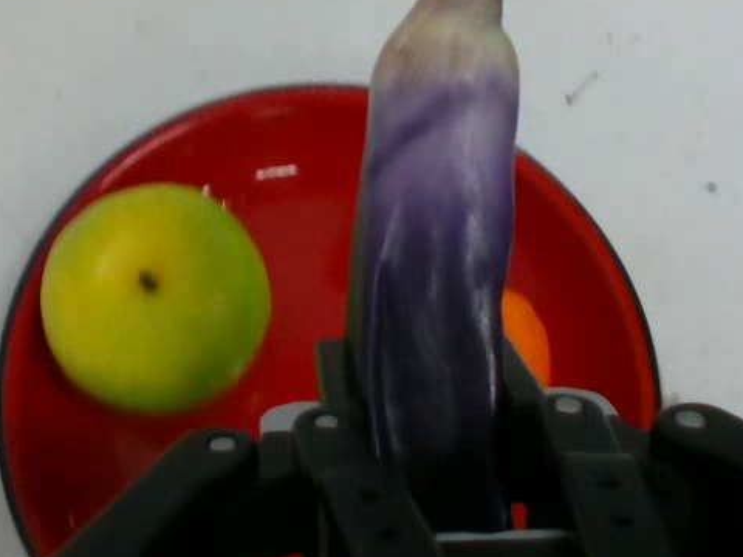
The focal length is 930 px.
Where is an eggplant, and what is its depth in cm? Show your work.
Location: (434, 226)
Opposite edges: (357, 221), (512, 225)
Apparent span = sqrt((512 - 357)^2 + (225 - 221)^2) = 155 px
True span ≈ 2.6 cm
Depth = focal length * true span / apparent span = 930 * 2.6 / 155 = 15.6 cm
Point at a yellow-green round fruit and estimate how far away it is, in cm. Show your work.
Location: (155, 296)
Opposite edges: (51, 350), (256, 248)
Apparent span = sqrt((256 - 51)^2 + (350 - 248)^2) = 229 px
True span ≈ 8.0 cm
Depth = focal length * true span / apparent span = 930 * 8.0 / 229 = 32.5 cm
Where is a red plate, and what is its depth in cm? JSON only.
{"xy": [274, 152], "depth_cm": 37.6}
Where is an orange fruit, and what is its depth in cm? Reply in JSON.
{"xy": [527, 333], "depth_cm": 36.0}
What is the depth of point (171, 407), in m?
0.319
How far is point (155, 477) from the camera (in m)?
0.134
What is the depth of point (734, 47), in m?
0.414
